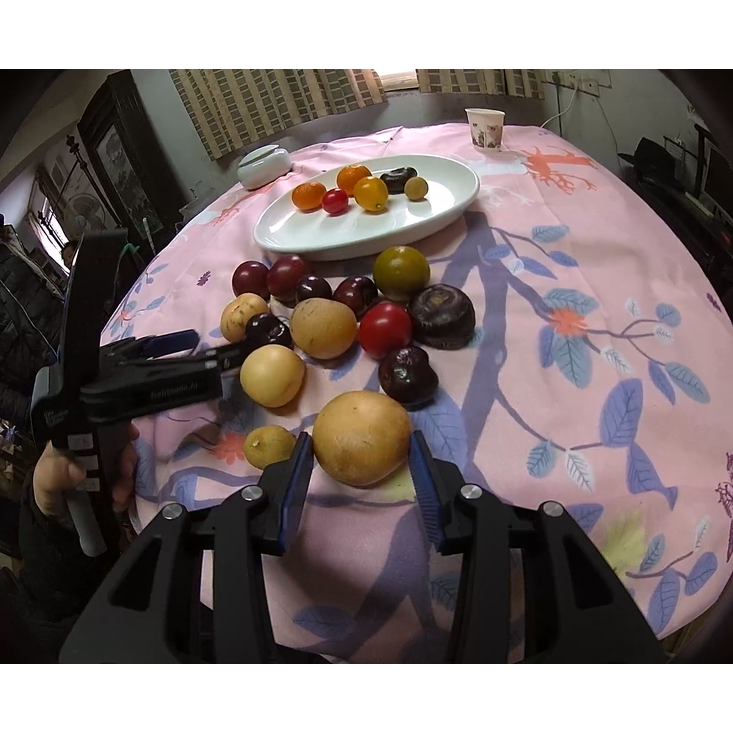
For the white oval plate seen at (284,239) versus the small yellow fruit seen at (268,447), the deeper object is the white oval plate.
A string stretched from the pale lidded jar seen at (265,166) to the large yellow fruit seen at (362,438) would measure 26.3 inches.
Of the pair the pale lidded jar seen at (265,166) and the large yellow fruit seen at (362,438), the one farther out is the pale lidded jar.
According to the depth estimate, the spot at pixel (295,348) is 7.5 inches from the camera.
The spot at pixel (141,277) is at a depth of 16.5 inches.
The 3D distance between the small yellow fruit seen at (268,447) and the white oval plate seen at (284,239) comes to 9.8 inches.
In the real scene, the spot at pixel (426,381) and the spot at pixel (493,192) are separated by 10.8 inches, point to point.
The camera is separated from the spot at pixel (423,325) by 6.3 inches.
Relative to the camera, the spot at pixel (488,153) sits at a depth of 13.5 inches.
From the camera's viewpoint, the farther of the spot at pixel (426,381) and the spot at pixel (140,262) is the spot at pixel (140,262).
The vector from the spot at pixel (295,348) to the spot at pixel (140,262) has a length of 78.1 inches.
